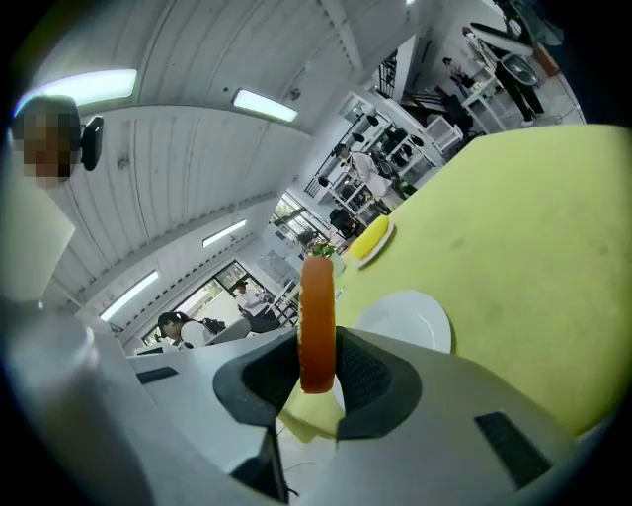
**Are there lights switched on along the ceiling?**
Yes, they are on.

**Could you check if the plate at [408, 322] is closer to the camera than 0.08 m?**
nope

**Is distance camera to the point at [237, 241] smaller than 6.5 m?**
yep

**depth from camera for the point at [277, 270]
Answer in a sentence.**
The depth is 4.71 m.

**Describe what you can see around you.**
An orange, rounded object is held between the black fingers of your gripper, beside a yellow-green tabletop with a white plate and a yellow object on a white dish. Beyond it is a bright room with a white ribbed ceiling, strip lights and shelves. Several people are around the room, some of them seated near the windows.

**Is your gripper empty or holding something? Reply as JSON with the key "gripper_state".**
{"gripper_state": "holding something"}

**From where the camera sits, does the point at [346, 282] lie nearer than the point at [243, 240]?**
yep

